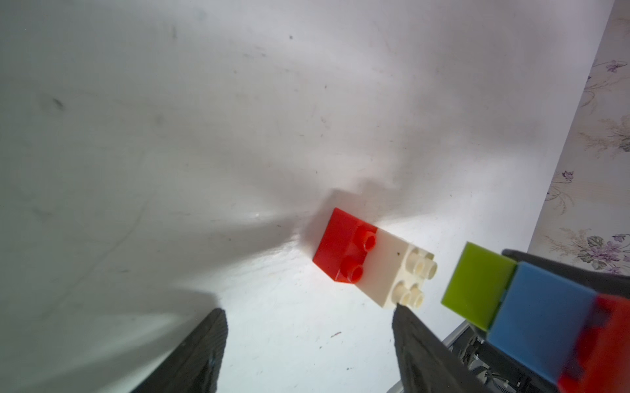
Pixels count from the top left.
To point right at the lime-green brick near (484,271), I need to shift 3.1 inches right and 0.5 inches up.
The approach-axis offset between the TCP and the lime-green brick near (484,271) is 0.5 inches.
